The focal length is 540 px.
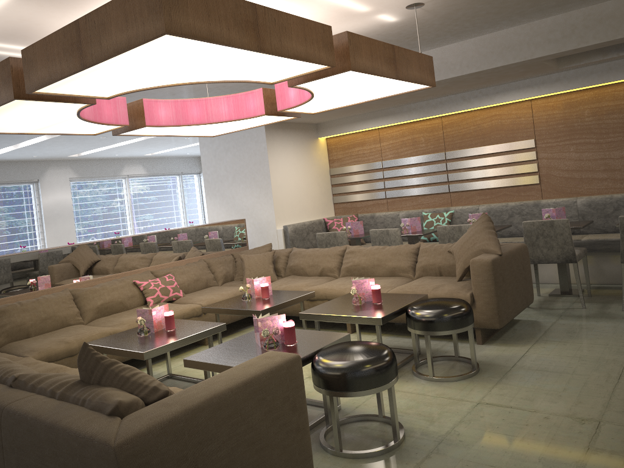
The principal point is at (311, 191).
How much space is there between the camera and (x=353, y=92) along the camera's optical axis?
12.7ft

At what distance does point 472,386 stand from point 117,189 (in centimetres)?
1086

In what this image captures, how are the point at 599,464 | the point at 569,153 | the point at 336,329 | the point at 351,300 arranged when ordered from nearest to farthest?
the point at 599,464, the point at 351,300, the point at 336,329, the point at 569,153

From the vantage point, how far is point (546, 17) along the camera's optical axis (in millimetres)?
4686

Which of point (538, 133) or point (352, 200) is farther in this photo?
point (352, 200)

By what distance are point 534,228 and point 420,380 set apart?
203 centimetres

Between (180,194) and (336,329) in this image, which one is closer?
(336,329)

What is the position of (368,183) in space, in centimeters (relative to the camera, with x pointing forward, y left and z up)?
(738, -77, 11)

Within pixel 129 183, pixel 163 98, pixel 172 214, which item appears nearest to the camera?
pixel 163 98

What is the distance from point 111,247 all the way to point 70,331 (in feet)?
3.56

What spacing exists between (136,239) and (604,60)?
192 inches

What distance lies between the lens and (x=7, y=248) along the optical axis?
1047 centimetres

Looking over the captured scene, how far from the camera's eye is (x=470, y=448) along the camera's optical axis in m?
2.42

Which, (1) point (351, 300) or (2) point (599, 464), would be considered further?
(1) point (351, 300)

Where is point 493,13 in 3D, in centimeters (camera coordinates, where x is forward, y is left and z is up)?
(436, -147, 145)

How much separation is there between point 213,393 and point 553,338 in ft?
9.65

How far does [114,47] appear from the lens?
7.40ft

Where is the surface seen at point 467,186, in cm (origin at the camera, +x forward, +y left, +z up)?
(654, -188, 7)

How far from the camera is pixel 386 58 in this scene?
3414 mm

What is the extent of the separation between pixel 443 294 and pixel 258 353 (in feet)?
5.54

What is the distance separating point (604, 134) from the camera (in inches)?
221

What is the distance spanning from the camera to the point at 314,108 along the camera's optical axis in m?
4.39

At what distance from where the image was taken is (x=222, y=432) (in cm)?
170
